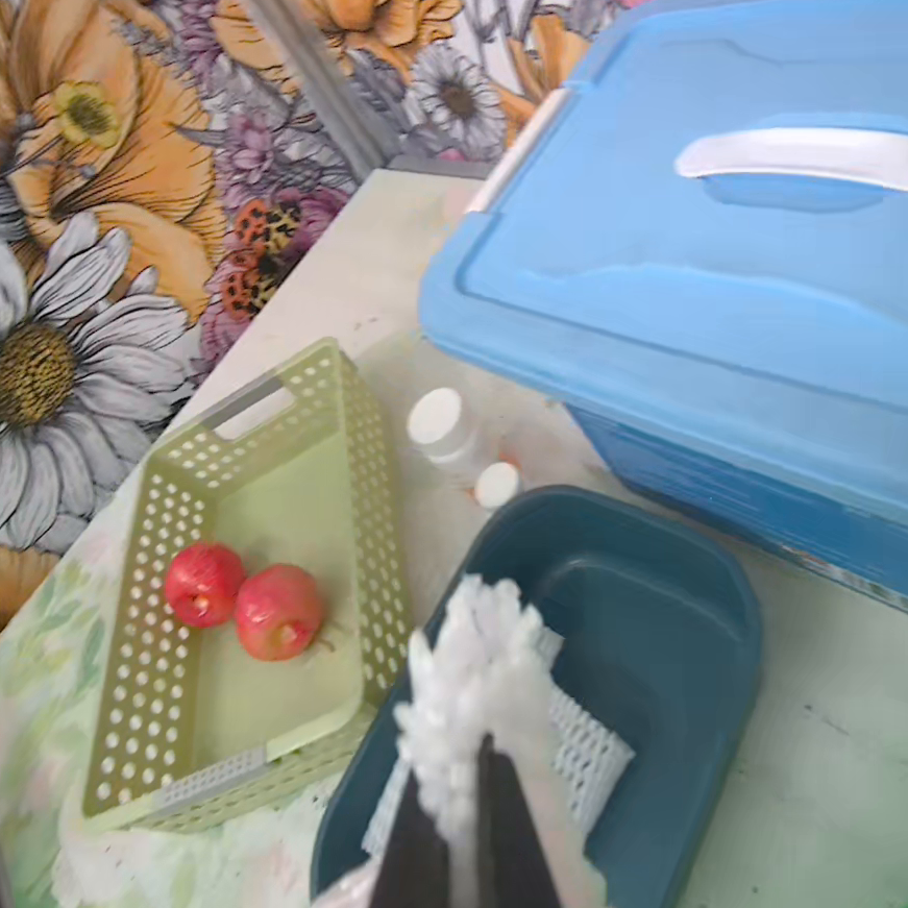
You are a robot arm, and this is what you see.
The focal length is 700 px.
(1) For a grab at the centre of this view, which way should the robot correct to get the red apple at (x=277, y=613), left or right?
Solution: left
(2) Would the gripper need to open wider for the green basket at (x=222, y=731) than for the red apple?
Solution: yes
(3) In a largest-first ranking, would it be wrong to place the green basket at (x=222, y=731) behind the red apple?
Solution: yes
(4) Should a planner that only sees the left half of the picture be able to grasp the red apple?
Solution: yes
